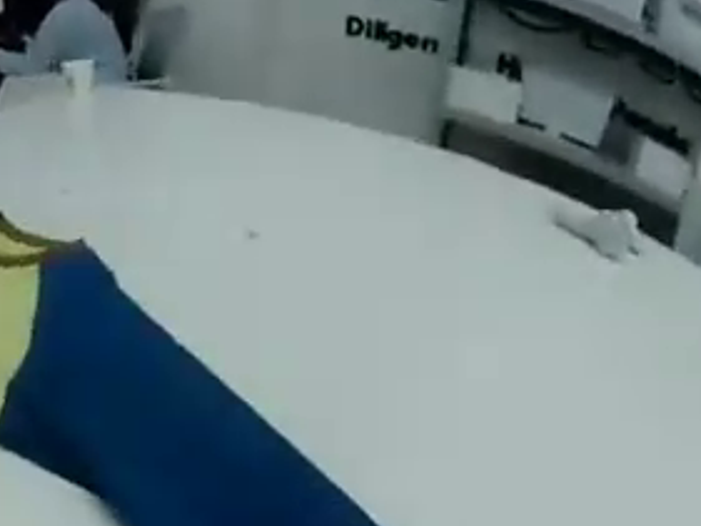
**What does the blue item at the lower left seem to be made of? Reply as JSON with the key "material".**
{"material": "fabric"}

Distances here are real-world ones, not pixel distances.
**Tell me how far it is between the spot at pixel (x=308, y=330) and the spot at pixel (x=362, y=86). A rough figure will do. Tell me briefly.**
2.4 metres or so.

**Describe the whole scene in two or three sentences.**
The blurry, tilted photo looks across a wide pale surface that is mostly bare, with a crumpled whitish item near its right edge and a small white cup at the far left. Blue fabric next to a yellow piece comes in from the lower left. Behind the surface are a pale panel with dark lettering and shelves holding white, box-like things.

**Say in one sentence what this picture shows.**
A large pale table fills most of the view, with blue and yellow fabric at the lower left and shelves in the background.

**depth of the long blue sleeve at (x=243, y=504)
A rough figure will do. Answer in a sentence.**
The depth is 0.2 metres.

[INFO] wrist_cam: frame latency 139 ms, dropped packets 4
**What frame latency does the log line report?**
The log line reports a frame latency of 139 ms.

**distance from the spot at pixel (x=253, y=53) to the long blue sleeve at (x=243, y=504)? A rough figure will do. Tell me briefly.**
approx 2.6 metres

